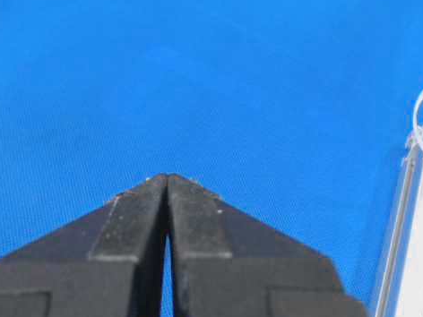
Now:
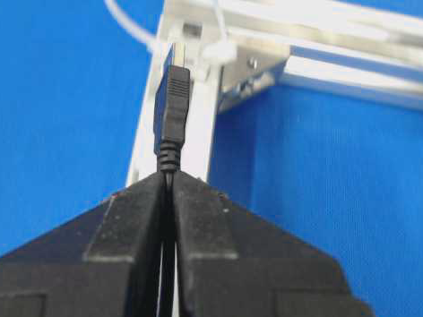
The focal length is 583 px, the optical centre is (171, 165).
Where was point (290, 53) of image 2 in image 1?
out of view
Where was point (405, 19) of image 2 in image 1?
out of view
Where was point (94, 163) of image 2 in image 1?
[350, 237]
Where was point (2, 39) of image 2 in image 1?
[281, 121]
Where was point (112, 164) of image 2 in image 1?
[364, 242]
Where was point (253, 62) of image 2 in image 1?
out of view
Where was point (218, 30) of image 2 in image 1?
out of view
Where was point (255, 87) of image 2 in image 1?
out of view
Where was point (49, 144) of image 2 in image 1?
[315, 211]
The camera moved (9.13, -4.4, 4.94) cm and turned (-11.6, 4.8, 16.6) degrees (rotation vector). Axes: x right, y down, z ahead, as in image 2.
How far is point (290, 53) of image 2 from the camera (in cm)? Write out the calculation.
Same point in image 1: out of view, so can't triangulate
Estimated depth ≈ 24.9 cm
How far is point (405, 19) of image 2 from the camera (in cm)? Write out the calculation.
Same point in image 1: out of view, so can't triangulate
Estimated depth ≈ 25.6 cm
